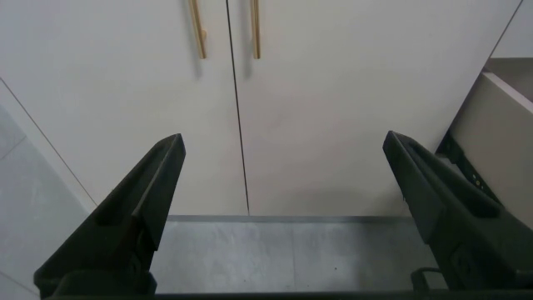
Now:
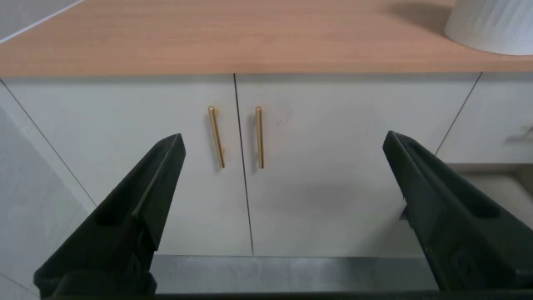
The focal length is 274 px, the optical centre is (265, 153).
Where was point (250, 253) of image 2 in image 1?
[244, 211]
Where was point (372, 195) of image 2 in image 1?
[401, 114]
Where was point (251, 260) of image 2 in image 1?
[246, 224]
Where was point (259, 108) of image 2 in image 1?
out of view
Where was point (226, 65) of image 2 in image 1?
out of view
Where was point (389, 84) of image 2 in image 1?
out of view
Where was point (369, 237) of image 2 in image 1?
[391, 185]
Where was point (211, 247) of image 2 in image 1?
[197, 200]
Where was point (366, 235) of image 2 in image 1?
[388, 181]
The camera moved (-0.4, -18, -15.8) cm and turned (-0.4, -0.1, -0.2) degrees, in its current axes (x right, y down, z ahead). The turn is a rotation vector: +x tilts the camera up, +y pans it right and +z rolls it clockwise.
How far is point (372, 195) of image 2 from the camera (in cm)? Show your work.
Match in image 1: (401, 114)
Lens distortion: small
Corrected for the turn = (401, 114) rotated by (0.4, 0.1, 0.2) degrees = (402, 112)
Shift in y = 112 - 195 = -83 px
Pixels from centre = 112 - 153 = -41 px
Depth = (focal length × move down - pixels from centre × move ahead) / shift = (274 × (-18) - (-41) × (-15.8)) / (-83) = (-4932 - 647.8) / (-83) = -5579.8 / (-83) = 67.2 cm
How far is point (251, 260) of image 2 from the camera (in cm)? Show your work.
Match in image 1: (246, 224)
Lens distortion: small
Corrected for the turn = (246, 224) rotated by (0.4, 0.1, 0.2) degrees = (246, 222)
Shift in y = 222 - 260 = -38 px
Pixels from centre = 222 - 153 = 69 px
Depth = (focal length × move down - pixels from centre × move ahead) / shift = (274 × (-18) - 69 × (-15.8)) / (-38) = (-4932 - (-1090.2)) / (-38) = -3841.8 / (-38) = 101.1 cm
